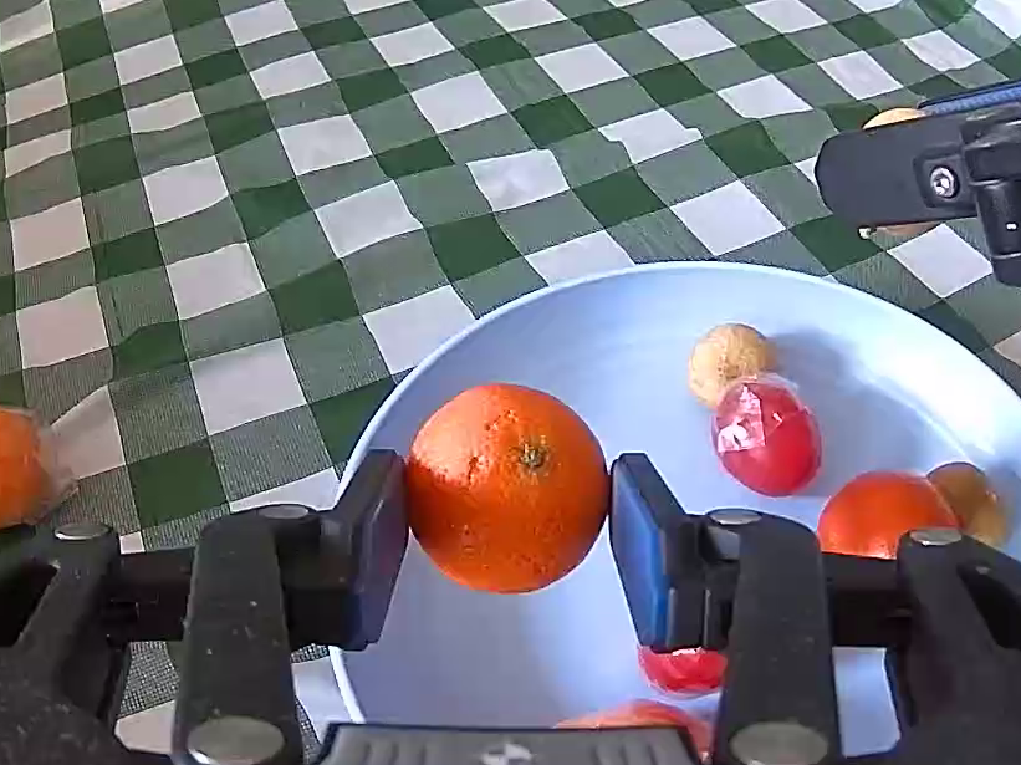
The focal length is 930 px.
1. How far away does the small yellow fruit at (728, 355) sit from the point where this was shot?
Options: 394 millimetres | 258 millimetres | 169 millimetres
258 millimetres
2. i wonder if the red fruit at (762, 428) is wider than 50 millimetres
Options: No | Yes
No
3. If I drew a straight line from the red fruit at (762, 428) to the orange fruit at (508, 473), how long would it be?
Options: 161 millimetres | 112 millimetres | 232 millimetres
112 millimetres
